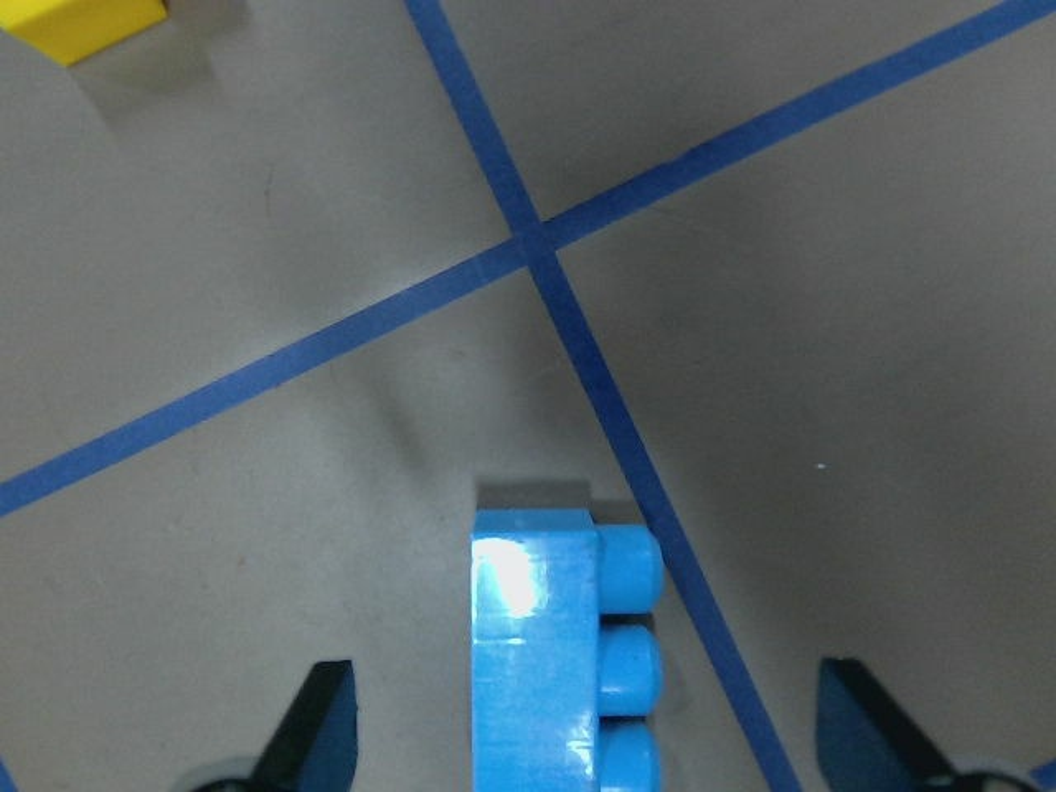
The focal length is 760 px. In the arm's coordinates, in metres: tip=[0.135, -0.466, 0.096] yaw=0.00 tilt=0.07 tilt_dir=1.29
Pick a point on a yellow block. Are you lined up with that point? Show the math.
Yellow block: at (68, 32)
Spot straight below the gripper: (573, 587)
Offset right in the image: about -0.144 m
Offset up in the image: about 0.165 m
Image right, in the arm's axes = (cos(yaw), sin(yaw)) = (cos(0.00), sin(0.00)) = (1.000, 0.000)
Image up, in the arm's axes = (-sin(yaw), cos(yaw)) = (0.000, 1.000)
Move = offset right * image right + offset up * image up = -0.144 * (1.000, 0.000) + 0.165 * (0.000, 1.000) = (-0.144, 0.165) m
New position = tip + move = (0.135, -0.466) + (-0.144, 0.165) = (-0.009, -0.301) m
Distance to move = sqrt((-0.144)^2 + 0.165^2) = 0.219 m
Lined up (within 0.02 m)? 0.219 >= 0.02, so no
